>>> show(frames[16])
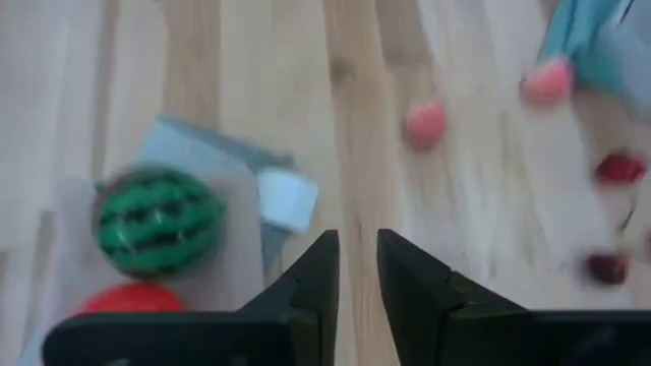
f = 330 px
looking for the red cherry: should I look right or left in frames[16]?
Left
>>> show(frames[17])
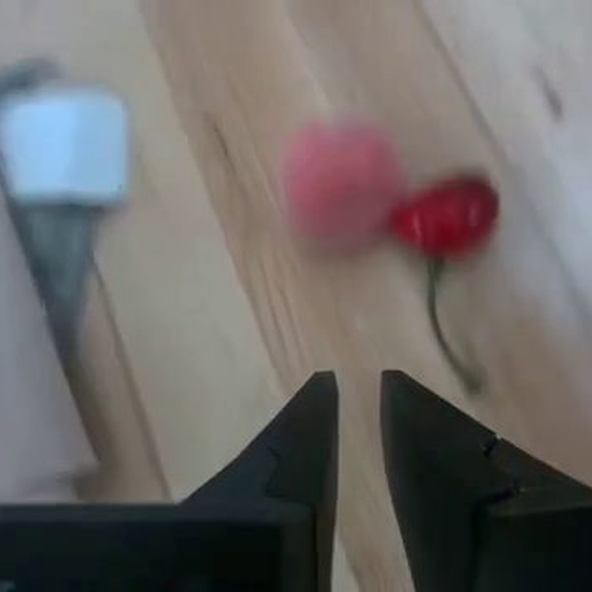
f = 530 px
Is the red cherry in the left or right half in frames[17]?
Right
